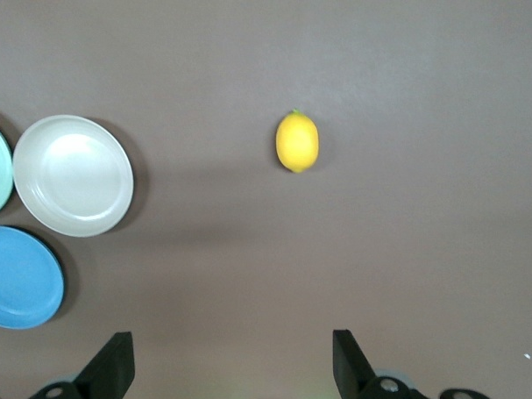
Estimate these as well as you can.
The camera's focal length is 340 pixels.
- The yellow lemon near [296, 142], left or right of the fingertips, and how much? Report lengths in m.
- Estimate: 0.073 m to the right.
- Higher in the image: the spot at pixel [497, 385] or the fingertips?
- The fingertips are higher in the image.
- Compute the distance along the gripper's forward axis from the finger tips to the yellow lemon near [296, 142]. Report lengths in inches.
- 13.6 in more.
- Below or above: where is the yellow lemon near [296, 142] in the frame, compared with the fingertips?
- In the frame, the yellow lemon near [296, 142] is above the fingertips.
